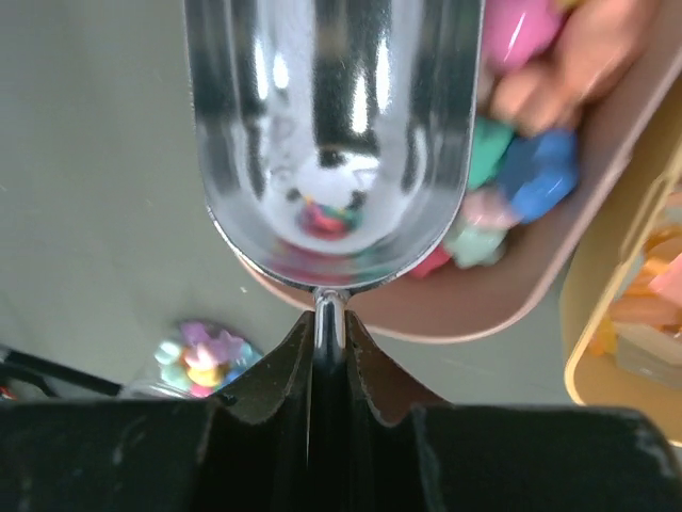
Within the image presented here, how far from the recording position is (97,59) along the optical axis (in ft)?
0.520

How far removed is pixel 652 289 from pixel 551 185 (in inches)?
2.57

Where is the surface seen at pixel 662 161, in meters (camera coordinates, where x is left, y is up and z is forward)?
(-0.068, 0.021, 0.087)

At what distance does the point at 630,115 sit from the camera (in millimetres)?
91

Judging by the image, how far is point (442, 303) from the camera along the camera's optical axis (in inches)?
5.81

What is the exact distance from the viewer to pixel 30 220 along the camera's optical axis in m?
0.247

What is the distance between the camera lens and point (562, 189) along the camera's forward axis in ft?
0.356

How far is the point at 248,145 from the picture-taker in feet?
0.337

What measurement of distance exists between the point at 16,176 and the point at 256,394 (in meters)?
0.226

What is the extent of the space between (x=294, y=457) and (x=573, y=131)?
0.342ft

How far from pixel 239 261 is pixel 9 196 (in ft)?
0.473

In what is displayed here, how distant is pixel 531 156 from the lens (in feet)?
0.358

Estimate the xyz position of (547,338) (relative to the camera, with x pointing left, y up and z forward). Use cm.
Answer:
(-9.5, -3.6, 19.1)

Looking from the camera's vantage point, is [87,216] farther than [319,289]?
Yes

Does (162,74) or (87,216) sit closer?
(162,74)

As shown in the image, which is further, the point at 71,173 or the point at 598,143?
the point at 71,173

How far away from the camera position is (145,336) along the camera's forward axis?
308 mm

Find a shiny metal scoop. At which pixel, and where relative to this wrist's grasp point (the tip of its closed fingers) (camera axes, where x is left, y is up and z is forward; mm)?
[330, 140], offset (-1, 49, -47)
